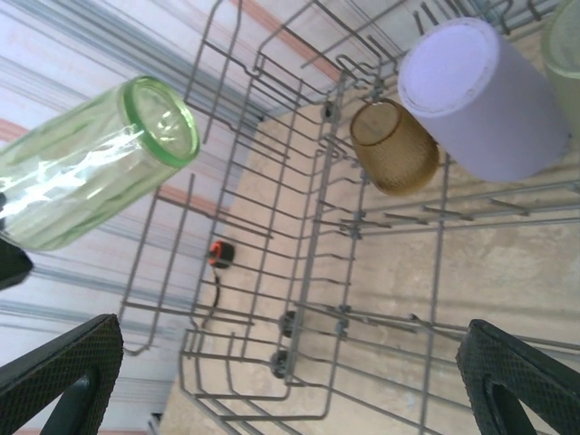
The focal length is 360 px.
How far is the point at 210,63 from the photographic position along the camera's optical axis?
0.74 m

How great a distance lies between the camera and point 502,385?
0.253ft

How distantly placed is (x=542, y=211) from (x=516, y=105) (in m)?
0.13

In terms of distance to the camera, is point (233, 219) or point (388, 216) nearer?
point (388, 216)

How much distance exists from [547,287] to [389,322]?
15.1 cm

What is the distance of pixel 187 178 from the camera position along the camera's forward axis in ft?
2.66

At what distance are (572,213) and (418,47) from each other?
7.43 inches

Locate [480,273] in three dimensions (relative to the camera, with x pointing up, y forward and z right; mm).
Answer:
(-53, 325, 177)

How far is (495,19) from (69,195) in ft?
1.44

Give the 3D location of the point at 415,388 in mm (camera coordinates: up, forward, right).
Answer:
(-165, 338, 122)

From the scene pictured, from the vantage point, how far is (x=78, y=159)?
0.20 metres

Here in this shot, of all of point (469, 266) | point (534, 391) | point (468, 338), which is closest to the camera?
point (534, 391)

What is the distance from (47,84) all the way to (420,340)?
2.463 feet

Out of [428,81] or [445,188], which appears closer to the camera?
[428,81]

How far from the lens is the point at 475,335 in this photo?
8.6 cm

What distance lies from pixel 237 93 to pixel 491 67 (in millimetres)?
703

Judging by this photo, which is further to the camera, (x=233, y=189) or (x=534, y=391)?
(x=233, y=189)

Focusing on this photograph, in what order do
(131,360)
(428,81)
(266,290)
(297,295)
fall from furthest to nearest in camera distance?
(131,360) > (266,290) > (297,295) > (428,81)

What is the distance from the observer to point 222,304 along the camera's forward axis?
695 millimetres

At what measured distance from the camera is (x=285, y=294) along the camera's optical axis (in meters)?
0.55

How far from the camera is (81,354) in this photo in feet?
0.25

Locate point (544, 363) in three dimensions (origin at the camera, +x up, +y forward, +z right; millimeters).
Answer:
(-29, 69, 50)

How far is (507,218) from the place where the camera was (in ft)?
1.06
